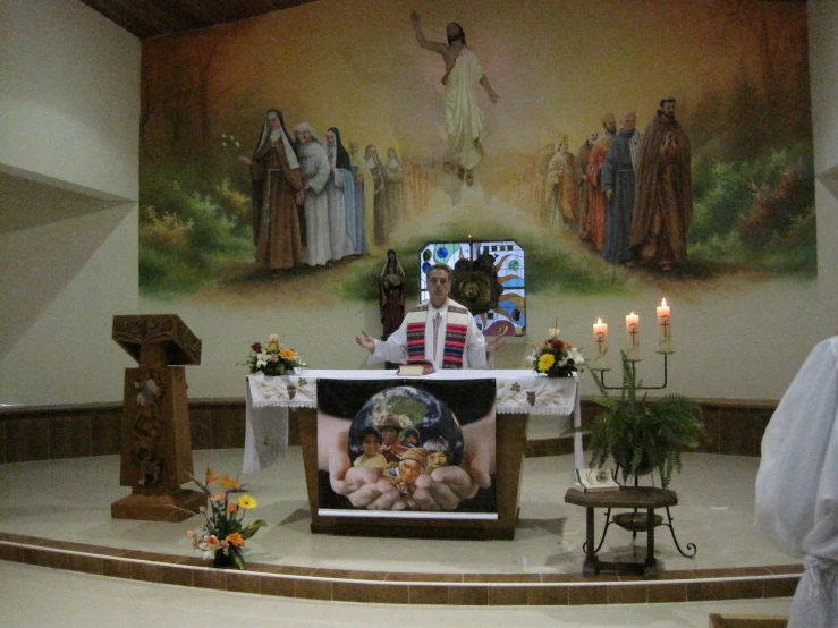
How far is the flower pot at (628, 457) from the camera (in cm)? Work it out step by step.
Opposite edges: (615, 467), (653, 467)
Real size ≈ 21.3 cm
Size in the image = 653 − 615 = 38 px
Focal length ≈ 830 px
Depth = focal length × real size / size in the image = 830 × 21.3 / 38 = 465.2 cm
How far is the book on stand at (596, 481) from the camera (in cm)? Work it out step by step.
Opposite edges: (579, 483), (616, 482)
Real size ≈ 21.1 cm
Size in the image = √((616 − 579)² + (483 − 482)²) = 37 px
Depth = focal length × real size / size in the image = 830 × 21.1 / 37 = 473.3 cm
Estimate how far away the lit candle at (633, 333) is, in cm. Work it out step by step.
Opposite edges: (632, 311), (633, 361)
Real size ≈ 30.7 cm
Size in the image = √((633 − 632)² + (361 − 311)²) = 50 px
Depth = focal length × real size / size in the image = 830 × 30.7 / 50 = 509.6 cm
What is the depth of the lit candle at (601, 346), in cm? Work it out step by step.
Opposite edges: (599, 317), (600, 368)
Real size ≈ 32.4 cm
Size in the image = √((600 − 599)² + (368 − 317)²) = 51 px
Depth = focal length × real size / size in the image = 830 × 32.4 / 51 = 527.3 cm
